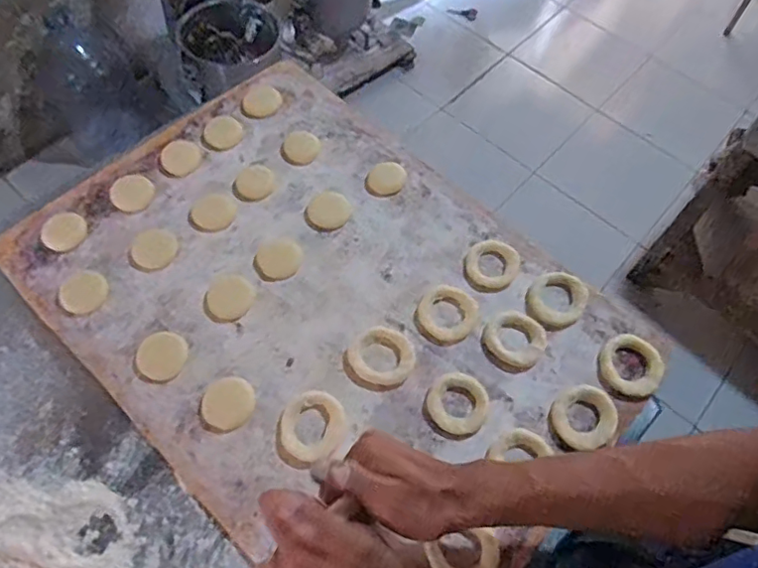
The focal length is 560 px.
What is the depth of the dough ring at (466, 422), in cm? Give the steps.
Edge pixels: (457, 372), (457, 438)
Real span ≈ 6.1 cm
Span in pixels = 438 - 372 = 66 px
Distance from the camera = focal length * real span / span in pixels = 560 * 6.1 / 66 = 51.8 cm
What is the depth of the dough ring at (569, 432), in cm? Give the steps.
Edge pixels: (548, 417), (618, 417)
Real span ≈ 6.4 cm
Span in pixels = 618 - 548 = 70 px
Distance from the camera = focal length * real span / span in pixels = 560 * 6.4 / 70 = 51.2 cm
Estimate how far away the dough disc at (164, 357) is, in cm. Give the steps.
Edge pixels: (135, 357), (188, 357)
Real span ≈ 5.1 cm
Span in pixels = 188 - 135 = 53 px
Distance from the camera = focal length * real span / span in pixels = 560 * 5.1 / 53 = 53.9 cm
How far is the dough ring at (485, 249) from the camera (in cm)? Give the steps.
Edge pixels: (463, 265), (520, 265)
Real span ≈ 6.0 cm
Span in pixels = 520 - 463 = 57 px
Distance from the camera = focal length * real span / span in pixels = 560 * 6.0 / 57 = 58.9 cm
